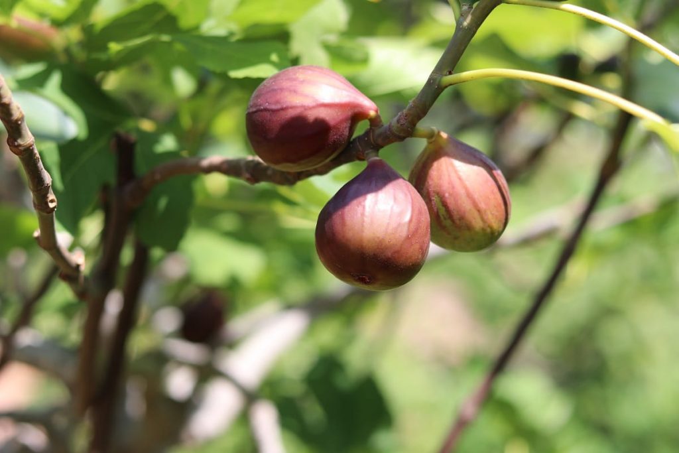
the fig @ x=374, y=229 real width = 4.1 cm
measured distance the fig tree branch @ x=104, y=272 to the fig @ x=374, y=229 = 20.3 cm
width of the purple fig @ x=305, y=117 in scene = 3.8 cm
